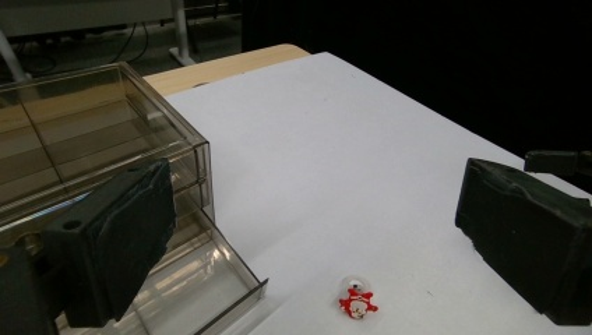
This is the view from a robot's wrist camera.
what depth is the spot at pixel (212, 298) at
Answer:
0.227 m
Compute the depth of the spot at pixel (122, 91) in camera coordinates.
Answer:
0.257 m
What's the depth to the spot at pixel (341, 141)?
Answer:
0.386 m
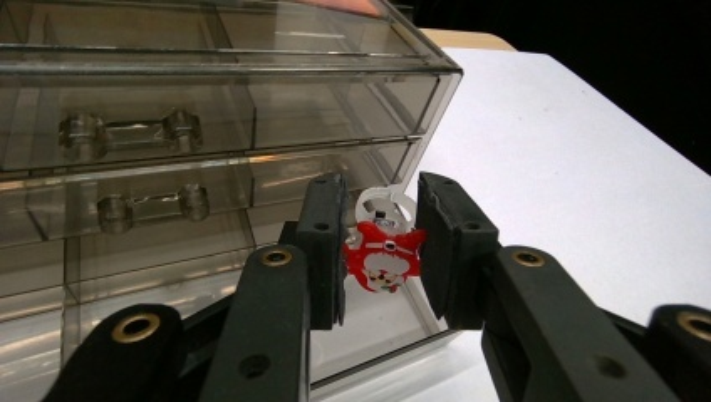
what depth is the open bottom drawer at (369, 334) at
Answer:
0.171 m
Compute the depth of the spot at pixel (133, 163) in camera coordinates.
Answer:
0.114 m
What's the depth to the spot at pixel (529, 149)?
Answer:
0.319 m
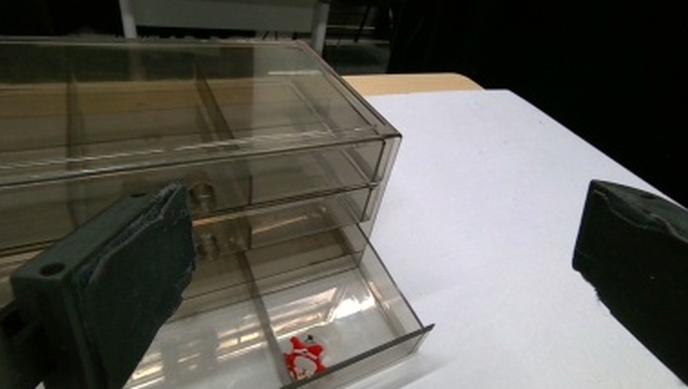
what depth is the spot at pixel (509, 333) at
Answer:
0.251 m
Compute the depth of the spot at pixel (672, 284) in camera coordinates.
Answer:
0.067 m
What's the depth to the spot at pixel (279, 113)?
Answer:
0.230 m
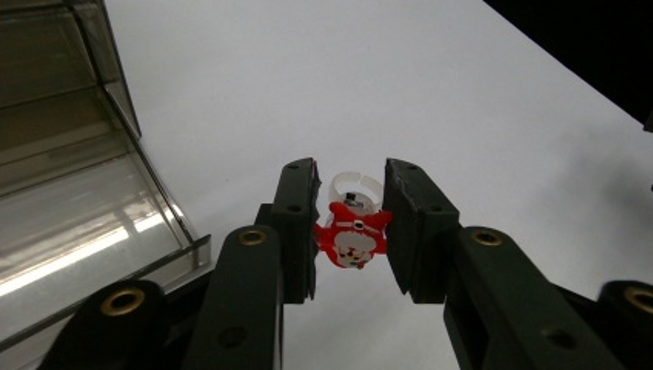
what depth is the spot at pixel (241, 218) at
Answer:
0.158 m
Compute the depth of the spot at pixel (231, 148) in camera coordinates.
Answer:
0.177 m
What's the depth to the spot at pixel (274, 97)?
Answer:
0.204 m
